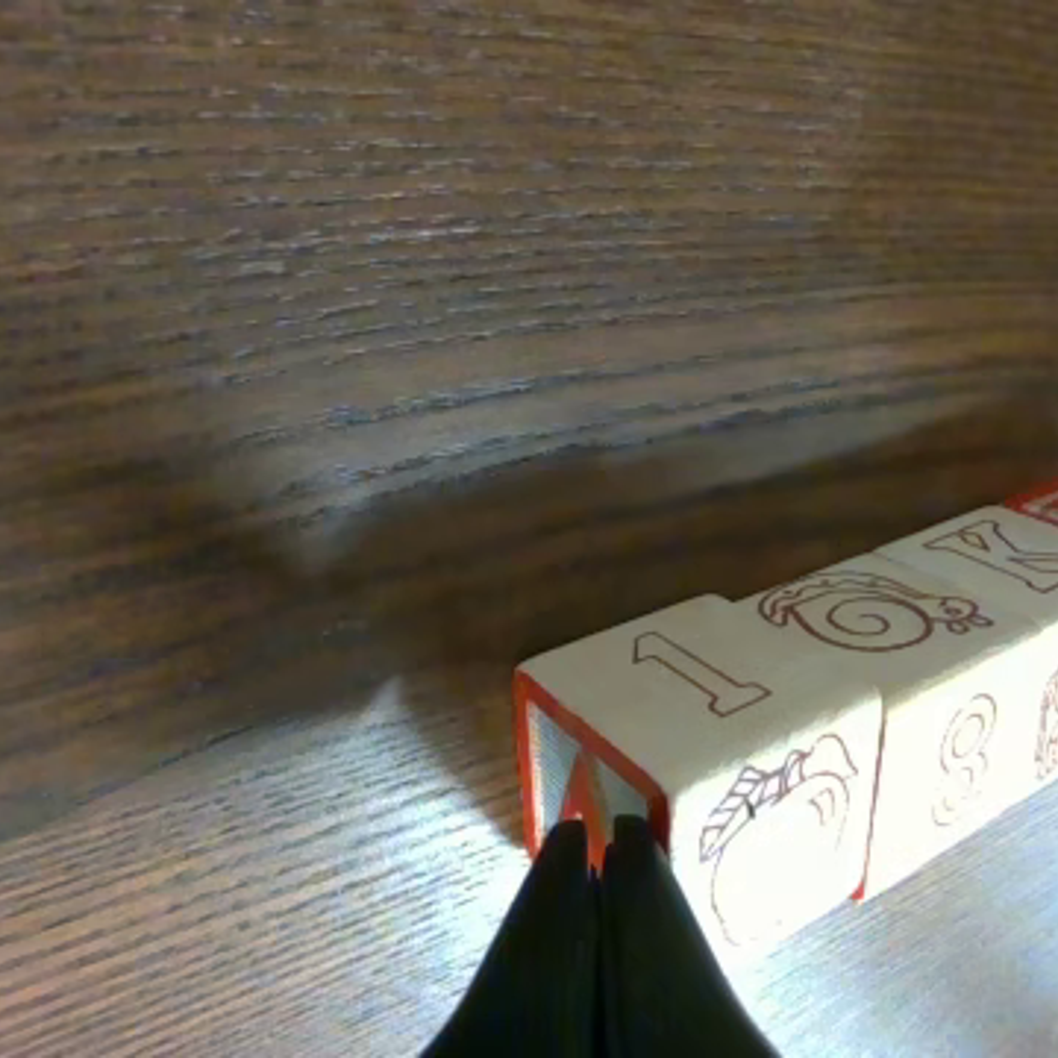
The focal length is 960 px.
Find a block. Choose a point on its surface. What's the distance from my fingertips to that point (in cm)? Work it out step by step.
Where the fingertips would meet: at (597, 868), depth ~ 9.5 cm
Block: at (695, 724), depth ~ 9.8 cm
Forward = object depth - fingertip depth = 9.8 - 9.5 = 0.3 cm
Right of the fingertips ~ 1.0 cm
Down from the fingertips ~ -1.4 cm
Distance = sqrt(forward**2 + right**2 + down**2) = sqrt(0.3**2 + 1.0**2 + (-1.4)**2) = 1.7 cm
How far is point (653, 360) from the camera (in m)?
0.109
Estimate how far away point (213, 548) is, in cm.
8.7
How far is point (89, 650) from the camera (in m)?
0.084
